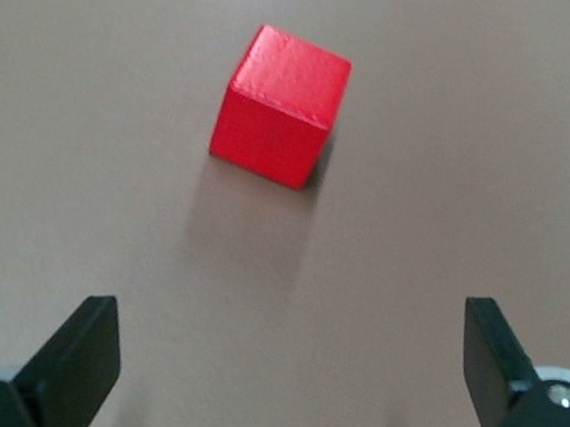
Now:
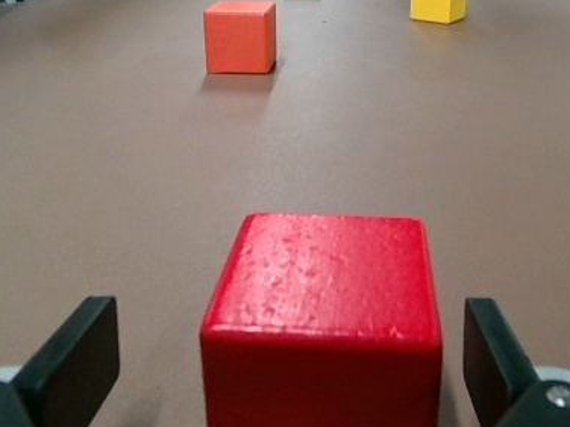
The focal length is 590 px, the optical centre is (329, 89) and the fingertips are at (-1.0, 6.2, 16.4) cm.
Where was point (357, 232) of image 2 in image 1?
[315, 58]
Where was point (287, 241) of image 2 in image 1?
[278, 48]
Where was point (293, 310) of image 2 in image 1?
[272, 88]
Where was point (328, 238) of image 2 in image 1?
[299, 56]
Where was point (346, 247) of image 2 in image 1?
[307, 65]
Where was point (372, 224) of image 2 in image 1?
[325, 57]
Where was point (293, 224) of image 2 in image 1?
[283, 39]
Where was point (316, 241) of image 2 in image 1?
[292, 55]
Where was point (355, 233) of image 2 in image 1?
[314, 58]
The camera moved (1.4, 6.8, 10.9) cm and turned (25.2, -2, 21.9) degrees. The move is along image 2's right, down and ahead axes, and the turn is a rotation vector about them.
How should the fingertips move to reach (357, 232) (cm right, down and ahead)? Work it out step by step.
Same point in image 1: (315, 58)
Lens distortion: small
Corrected for the turn = (315, 58) rotated by (-25.2, 2, -21.9) degrees = (376, 327)
Parallax in y = 327 − 232 = 95 px
Pixels from centre = 327 − 89 = 238 px
Depth = (focal length × move down − pixels from centre × move ahead) ÷ parallax = (590 × 6.8 − 238 × 10.9) ÷ 95 = (4012 − 2594.2) ÷ 95 = 1417.8 ÷ 95 = 14.9 cm
Right of the camera = (x − centre x) × depth ÷ focal length = (357 − 329) × 14.9 ÷ 590 = 0.7 cm
Down from the camera = (y − centre y) × depth ÷ focal length = (232 − 89) × 14.9 ÷ 590 = 3.6 cm
Offset = (right, down, depth) − fingertips = (0.7, 3.6, 14.9) − (-1.0, 6.2, 16.4) = (1.7, -2.6, -1.5) cm
If I closed now, would that point be between the fingertips? no
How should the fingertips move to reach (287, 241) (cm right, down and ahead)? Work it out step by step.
Same point in image 1: (278, 48)
Lens distortion: small
Corrected for the turn = (278, 48) rotated by (-25.2, 2, -21.9) degrees = (335, 332)
Parallax in y = 332 − 241 = 91 px
Pixels from centre = 332 − 89 = 243 px
Depth = (focal length × move down − pixels from centre × move ahead) ÷ parallax = (590 × 6.8 − 243 × 10.9) ÷ 91 = (4012 − 2648.7) ÷ 91 = 1363.3 ÷ 91 = 15.0 cm
Right of the camera = (x − centre x) × depth ÷ focal length = (287 − 329) × 15.0 ÷ 590 = -1.1 cm
Down from the camera = (y − centre y) × depth ÷ focal length = (241 − 89) × 15.0 ÷ 590 = 3.9 cm
Offset = (right, down, depth) − fingertips = (-1.1, 3.9, 15.0) − (-1.0, 6.2, 16.4) = (-0.1, -2.3, -1.4) cm
If I closed now, would that point be between the fingertips? no
